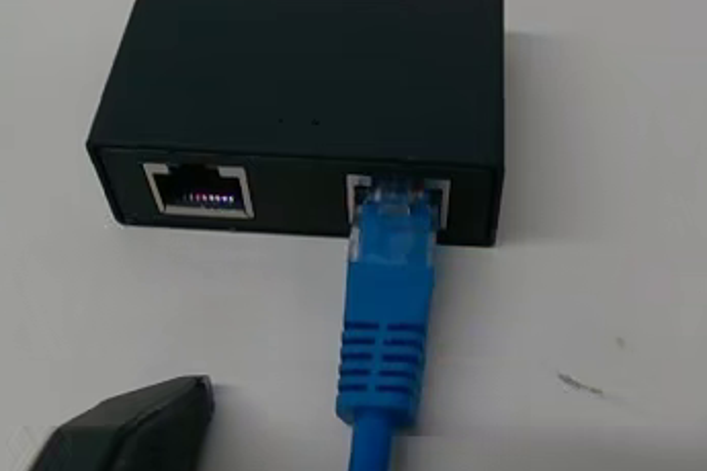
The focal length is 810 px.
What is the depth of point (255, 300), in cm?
10.9
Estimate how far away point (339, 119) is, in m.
0.101
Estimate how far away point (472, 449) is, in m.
0.098
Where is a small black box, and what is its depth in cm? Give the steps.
Pixel: (287, 72)
Edges: (109, 76), (504, 99)
Apparent size = √((504 − 109)² + (99 − 76)²) = 396 px
Real size ≈ 5.1 cm
Distance = focal length × real size ÷ apparent size = 810 × 5.1 ÷ 396 = 10.4 cm
